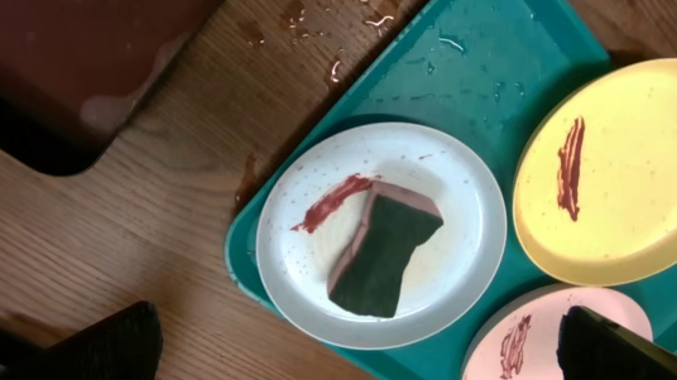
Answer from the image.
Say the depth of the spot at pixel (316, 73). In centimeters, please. 27.6 centimetres or so.
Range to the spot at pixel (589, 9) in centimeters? 27.7 centimetres or so.
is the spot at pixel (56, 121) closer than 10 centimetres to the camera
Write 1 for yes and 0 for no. 0
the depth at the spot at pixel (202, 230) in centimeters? 30.9 centimetres.
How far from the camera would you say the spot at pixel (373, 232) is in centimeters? 29.0 centimetres.
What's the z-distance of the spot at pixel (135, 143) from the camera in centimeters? The depth is 28.1 centimetres.
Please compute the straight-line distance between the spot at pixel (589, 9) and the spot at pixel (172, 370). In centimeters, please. Somewhere around 42.8 centimetres.
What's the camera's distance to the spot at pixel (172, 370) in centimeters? It's roughly 35.1 centimetres from the lens.
